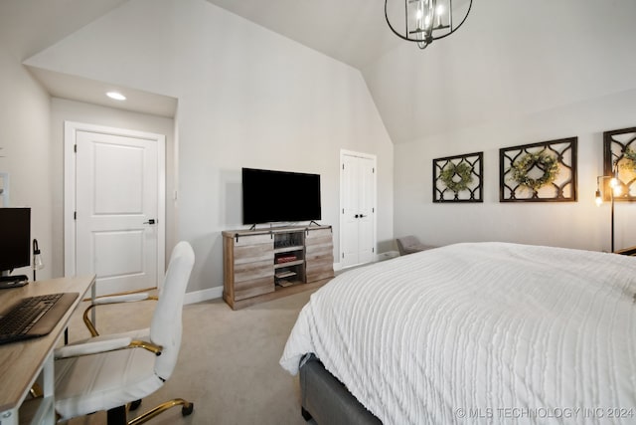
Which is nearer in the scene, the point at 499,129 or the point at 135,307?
the point at 135,307

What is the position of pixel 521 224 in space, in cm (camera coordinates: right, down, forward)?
(300, 18, 354)

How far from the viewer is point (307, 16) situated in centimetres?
319

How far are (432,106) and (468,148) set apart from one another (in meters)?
0.95

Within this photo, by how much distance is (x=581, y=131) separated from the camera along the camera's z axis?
3070 millimetres

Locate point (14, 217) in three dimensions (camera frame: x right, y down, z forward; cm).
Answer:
(-174, 3, 138)

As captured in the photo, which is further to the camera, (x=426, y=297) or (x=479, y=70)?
(x=479, y=70)

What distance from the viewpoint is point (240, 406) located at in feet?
4.65

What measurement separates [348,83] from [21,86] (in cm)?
399

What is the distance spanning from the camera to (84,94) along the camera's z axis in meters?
2.63

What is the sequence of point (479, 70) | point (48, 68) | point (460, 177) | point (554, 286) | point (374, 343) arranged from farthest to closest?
point (460, 177) > point (479, 70) > point (48, 68) > point (554, 286) > point (374, 343)

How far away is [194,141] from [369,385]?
295cm

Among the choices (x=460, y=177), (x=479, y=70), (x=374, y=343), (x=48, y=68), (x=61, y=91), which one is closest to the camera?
(x=374, y=343)

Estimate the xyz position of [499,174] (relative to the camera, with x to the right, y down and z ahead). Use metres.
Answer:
(2.82, -0.59, 3.74)

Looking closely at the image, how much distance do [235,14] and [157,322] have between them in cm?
368

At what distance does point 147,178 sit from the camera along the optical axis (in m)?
3.19

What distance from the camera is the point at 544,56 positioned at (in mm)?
2939

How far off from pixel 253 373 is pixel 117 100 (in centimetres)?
324

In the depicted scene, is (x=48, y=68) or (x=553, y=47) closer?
(x=48, y=68)

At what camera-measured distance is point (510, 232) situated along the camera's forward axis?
365cm

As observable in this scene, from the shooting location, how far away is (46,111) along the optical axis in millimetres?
2531

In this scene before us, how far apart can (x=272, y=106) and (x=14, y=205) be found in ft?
9.05

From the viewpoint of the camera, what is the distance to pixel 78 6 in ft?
6.71
